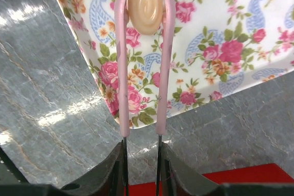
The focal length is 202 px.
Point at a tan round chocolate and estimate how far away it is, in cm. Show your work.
Location: (144, 13)
Endpoints: (128, 15), (163, 15)
Span in the image = 163 − 128 = 35 px
Actual span ≈ 2.2 cm
Distance = focal length × actual span / span in the image = 202 × 2.2 / 35 = 12.7 cm
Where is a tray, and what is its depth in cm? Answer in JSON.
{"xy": [229, 51], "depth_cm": 20.3}
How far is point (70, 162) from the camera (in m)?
0.240
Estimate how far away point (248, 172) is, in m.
0.269
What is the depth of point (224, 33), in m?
0.195
